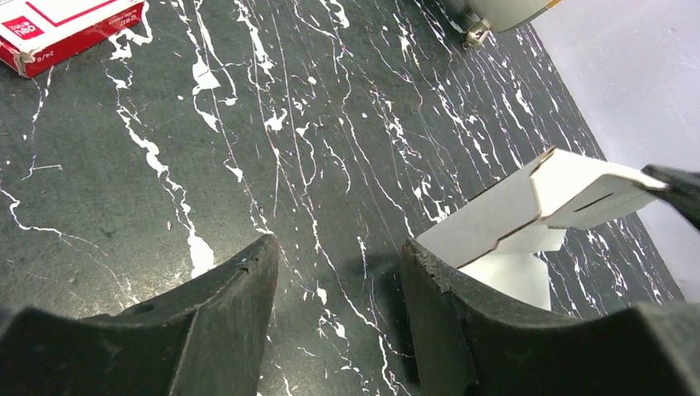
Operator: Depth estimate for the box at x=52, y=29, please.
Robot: The distance between the camera and the box at x=52, y=29 comes out to 153 millimetres.
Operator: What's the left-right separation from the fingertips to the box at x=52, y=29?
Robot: The horizontal offset in the image from the tool tip to the box at x=52, y=29 is 124 millimetres left.
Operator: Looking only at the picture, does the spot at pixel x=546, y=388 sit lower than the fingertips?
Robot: Yes.
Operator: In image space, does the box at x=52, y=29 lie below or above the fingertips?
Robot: In the picture, the box at x=52, y=29 is above the fingertips.
